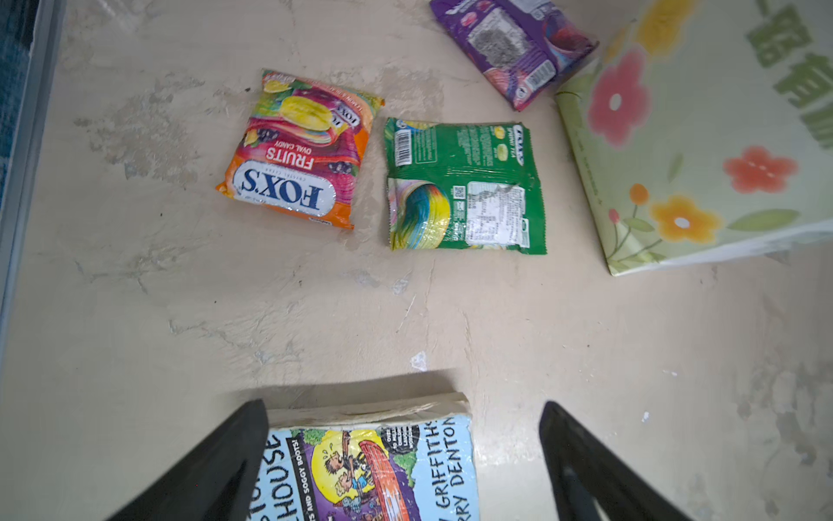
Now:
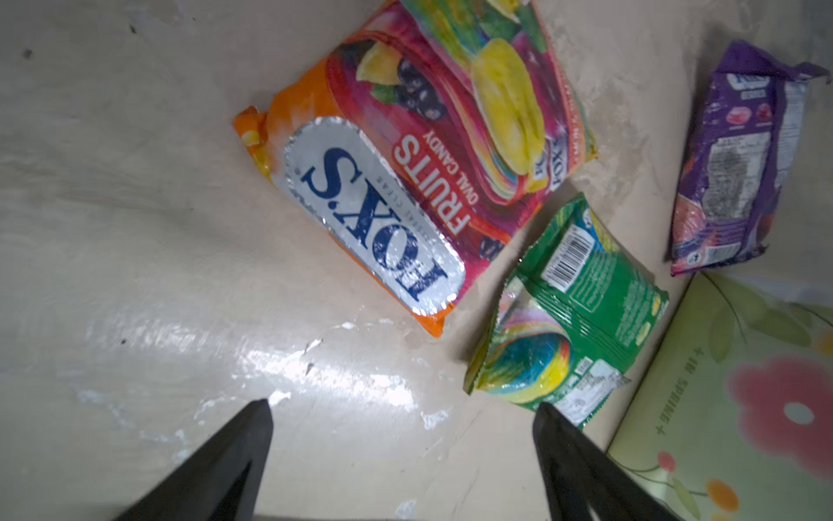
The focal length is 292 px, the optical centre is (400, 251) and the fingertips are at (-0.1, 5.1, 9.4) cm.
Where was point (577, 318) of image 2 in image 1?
[429, 169]
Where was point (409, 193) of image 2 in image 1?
[281, 166]
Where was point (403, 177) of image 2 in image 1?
[275, 162]
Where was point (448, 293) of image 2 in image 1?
[330, 197]
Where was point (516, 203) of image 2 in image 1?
[337, 141]
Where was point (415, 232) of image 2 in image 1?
[294, 179]
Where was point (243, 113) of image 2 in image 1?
[218, 185]
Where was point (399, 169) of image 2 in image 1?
[271, 161]
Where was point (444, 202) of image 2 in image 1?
[297, 160]
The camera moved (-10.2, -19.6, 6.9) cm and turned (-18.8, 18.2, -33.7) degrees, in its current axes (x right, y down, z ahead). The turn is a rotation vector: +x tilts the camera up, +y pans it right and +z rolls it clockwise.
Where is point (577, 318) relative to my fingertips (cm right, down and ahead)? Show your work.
Match in image 1: (429, 169)
Lens distortion: small
Corrected for the turn = (429, 169) rotated by (18.8, -18.2, 33.7) degrees = (415, 65)
Parallax in y = 65 - 318 = -253 px
Pixels from centre = 65 - 251 = -186 px
Depth = (focal length × move down - pixels from centre × move ahead) / parallax = (292 × (-19.6) - (-186) × 6.9) / (-253) = (-5723.2 - (-1283.4)) / (-253) = -4439.8 / (-253) = 17.5 cm
Right of the camera ≈ 10.7 cm
Down from the camera ≈ 3.7 cm
Offset = (right, down, depth) - fingertips = (10.7, 3.7, 17.5) - (-0.1, 5.1, 9.4) = (10.8, -1.4, 8.1) cm
Would the fingertips close on that exact spot? no
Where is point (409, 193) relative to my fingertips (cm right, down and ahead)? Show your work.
Match in image 1: (281, 166)
Lens distortion: small
Corrected for the turn = (281, 166) rotated by (18.8, -18.2, 33.7) degrees = (252, -96)
Parallax in y = -96 - 193 = -289 px
Pixels from centre = -96 - 251 = -347 px
Depth = (focal length × move down - pixels from centre × move ahead) / parallax = (292 × (-19.6) - (-347) × 6.9) / (-289) = (-5723.2 - (-2394.3)) / (-289) = -3328.9 / (-289) = 11.5 cm
Right of the camera ≈ 0.3 cm
Down from the camera ≈ -2.1 cm
Offset = (right, down, depth) - fingertips = (0.3, -2.1, 11.5) - (-0.1, 5.1, 9.4) = (0.4, -7.2, 2.1) cm
Would the fingertips close on that exact spot? no
